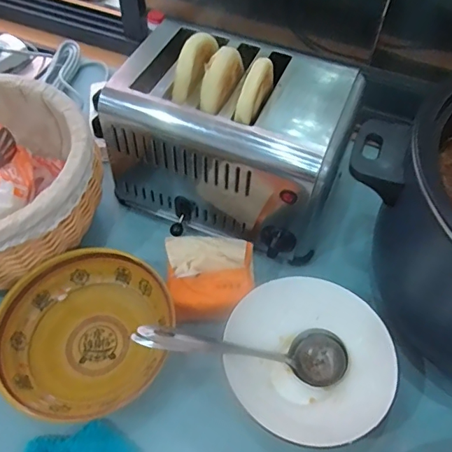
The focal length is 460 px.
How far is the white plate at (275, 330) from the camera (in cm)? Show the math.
Opposite edges: (222, 362), (397, 362)
Real span ≈ 21.2 cm
Span in pixels = 397 - 222 = 175 px
Distance = focal length × real span / span in pixels = 460 × 21.2 / 175 = 55.7 cm
